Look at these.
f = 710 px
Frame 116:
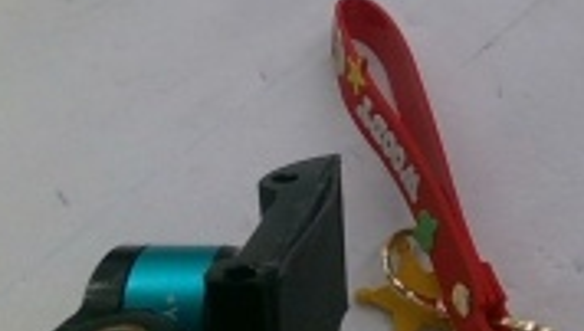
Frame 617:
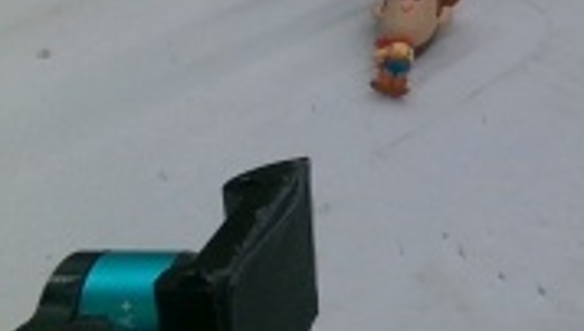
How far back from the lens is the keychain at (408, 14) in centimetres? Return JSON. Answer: {"value_cm": 30.6}
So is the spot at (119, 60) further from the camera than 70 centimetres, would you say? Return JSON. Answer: {"value": false}
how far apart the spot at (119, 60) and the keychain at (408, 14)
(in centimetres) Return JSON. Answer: {"value_cm": 12.8}
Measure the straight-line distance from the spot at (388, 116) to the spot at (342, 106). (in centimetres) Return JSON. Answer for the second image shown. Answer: {"value_cm": 2.0}
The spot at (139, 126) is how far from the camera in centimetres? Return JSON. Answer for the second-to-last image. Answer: {"value_cm": 21.9}
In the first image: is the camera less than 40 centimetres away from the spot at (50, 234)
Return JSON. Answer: {"value": true}
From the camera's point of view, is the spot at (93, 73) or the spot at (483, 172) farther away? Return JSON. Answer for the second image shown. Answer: {"value": "spot at (93, 73)"}
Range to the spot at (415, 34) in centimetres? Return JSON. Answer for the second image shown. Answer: {"value_cm": 30.5}
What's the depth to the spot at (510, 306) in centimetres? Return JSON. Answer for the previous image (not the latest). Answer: {"value_cm": 17.7}
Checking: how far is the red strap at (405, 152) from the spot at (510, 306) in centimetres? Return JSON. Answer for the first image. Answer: {"value_cm": 4.8}
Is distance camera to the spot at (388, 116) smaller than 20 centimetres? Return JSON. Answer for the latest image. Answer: {"value": false}
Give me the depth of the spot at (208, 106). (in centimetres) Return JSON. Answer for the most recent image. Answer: {"value_cm": 30.7}
